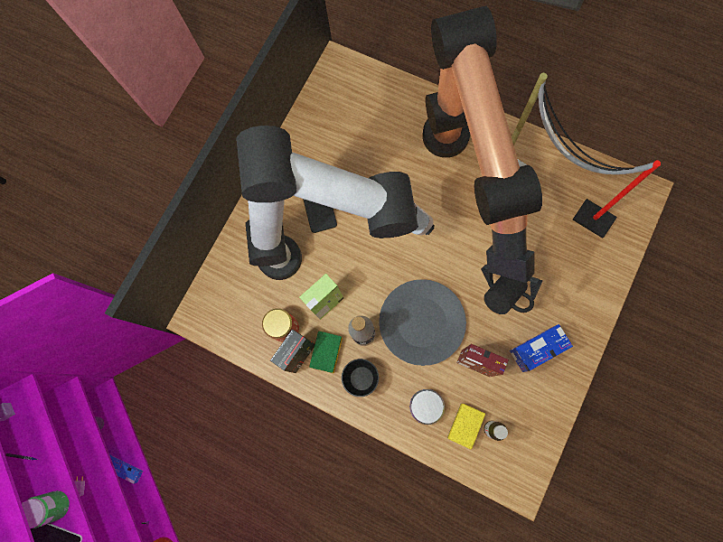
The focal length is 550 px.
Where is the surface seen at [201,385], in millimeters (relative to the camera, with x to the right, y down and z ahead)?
(-641, 457, 2206)

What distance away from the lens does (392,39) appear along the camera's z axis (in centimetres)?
249.7

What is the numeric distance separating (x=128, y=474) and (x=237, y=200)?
1.250 metres

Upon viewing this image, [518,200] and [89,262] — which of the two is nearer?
[518,200]

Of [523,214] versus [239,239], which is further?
[239,239]

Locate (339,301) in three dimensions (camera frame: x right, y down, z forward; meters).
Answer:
(-0.058, 0.079, 1.437)

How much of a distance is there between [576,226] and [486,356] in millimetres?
486

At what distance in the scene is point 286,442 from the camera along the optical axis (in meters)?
2.139

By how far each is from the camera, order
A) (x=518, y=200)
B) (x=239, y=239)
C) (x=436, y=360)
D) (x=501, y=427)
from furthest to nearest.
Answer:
(x=239, y=239) > (x=436, y=360) > (x=501, y=427) > (x=518, y=200)

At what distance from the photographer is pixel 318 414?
215.6cm

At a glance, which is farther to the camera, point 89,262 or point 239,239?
point 89,262

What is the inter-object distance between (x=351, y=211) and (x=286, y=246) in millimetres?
480

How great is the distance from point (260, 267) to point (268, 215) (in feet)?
1.386

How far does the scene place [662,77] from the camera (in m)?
2.381

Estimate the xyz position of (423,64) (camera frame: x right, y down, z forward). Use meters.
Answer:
(0.276, -0.921, 2.460)

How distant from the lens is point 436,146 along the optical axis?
1.494 metres

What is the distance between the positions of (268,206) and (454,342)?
639 mm

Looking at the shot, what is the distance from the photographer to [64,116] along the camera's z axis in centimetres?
250.7

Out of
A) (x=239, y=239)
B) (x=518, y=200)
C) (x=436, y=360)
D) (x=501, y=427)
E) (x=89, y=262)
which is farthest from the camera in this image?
(x=89, y=262)

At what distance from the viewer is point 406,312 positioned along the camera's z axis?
4.699ft

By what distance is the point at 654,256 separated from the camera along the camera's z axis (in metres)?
2.215

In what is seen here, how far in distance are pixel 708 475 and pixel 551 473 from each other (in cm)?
110.4

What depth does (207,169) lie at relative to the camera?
129.0 centimetres
